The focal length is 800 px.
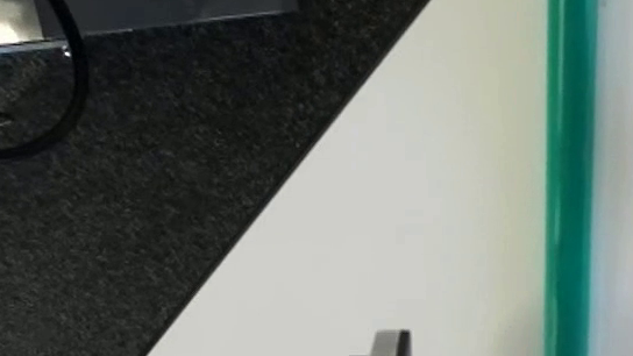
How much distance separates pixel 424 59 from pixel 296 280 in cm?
5.7

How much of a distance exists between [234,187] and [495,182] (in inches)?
34.62

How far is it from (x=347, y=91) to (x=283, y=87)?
0.255ft

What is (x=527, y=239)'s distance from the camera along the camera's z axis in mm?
160

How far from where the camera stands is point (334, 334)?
0.592 ft

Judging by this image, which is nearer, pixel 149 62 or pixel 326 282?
pixel 326 282

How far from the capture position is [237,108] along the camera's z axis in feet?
3.287

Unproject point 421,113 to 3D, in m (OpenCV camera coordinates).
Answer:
(0.021, -0.013, 0.161)

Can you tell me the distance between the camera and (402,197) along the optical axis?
0.167m

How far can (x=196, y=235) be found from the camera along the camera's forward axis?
3.492ft

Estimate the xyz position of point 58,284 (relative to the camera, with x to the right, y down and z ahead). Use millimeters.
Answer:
(-342, 148, 1155)

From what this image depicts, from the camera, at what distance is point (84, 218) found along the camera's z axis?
1.114 m

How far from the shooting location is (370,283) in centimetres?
17.4

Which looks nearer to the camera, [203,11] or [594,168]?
[594,168]

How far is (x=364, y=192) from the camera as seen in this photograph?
0.557 ft

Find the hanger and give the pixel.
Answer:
(571, 194)

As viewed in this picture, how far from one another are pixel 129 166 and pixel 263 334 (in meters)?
0.912

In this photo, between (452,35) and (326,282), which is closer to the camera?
(452,35)
